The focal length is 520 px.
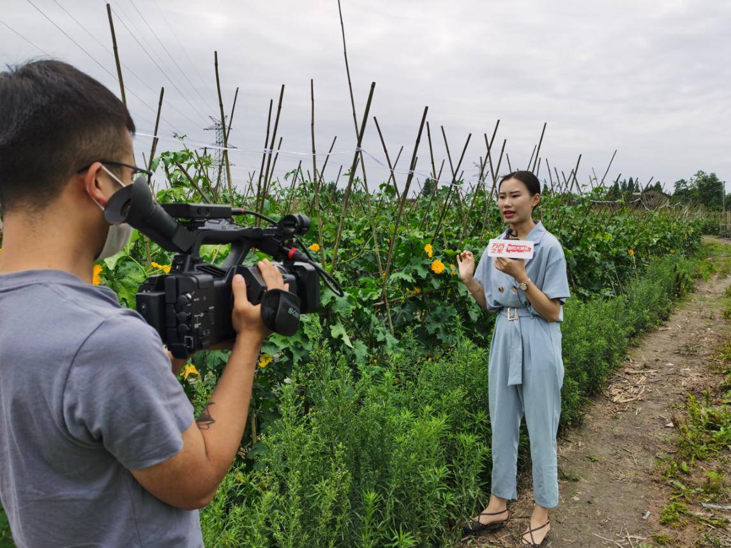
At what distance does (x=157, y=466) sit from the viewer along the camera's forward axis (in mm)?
748

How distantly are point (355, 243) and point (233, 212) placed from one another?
11.3 ft

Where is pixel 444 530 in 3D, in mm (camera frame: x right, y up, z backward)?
(359, -1165, -2377)

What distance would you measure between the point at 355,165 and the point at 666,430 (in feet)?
10.4

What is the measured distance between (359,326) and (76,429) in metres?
2.80

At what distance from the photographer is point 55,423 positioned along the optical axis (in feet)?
2.33

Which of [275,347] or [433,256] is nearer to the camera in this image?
[275,347]

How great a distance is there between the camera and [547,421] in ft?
8.19

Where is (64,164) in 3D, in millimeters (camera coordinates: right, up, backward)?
(-431, 157, -750)

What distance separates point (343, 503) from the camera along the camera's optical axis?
192cm

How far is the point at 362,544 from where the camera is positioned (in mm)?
1854

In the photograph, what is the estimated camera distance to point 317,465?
209 cm

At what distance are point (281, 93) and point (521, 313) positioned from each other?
6.74ft

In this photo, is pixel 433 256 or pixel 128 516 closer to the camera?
pixel 128 516

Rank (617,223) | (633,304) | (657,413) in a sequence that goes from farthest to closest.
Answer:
(617,223) > (633,304) > (657,413)

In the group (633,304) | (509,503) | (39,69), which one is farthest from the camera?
(633,304)

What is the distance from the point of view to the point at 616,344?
535cm

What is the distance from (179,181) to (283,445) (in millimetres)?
1532

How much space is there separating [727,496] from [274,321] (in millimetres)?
3442

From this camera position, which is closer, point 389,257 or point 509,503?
point 509,503

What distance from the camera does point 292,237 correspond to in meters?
1.22

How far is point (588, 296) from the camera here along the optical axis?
7.32 metres

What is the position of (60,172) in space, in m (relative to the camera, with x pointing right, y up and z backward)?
(-0.44, 0.15, -0.75)
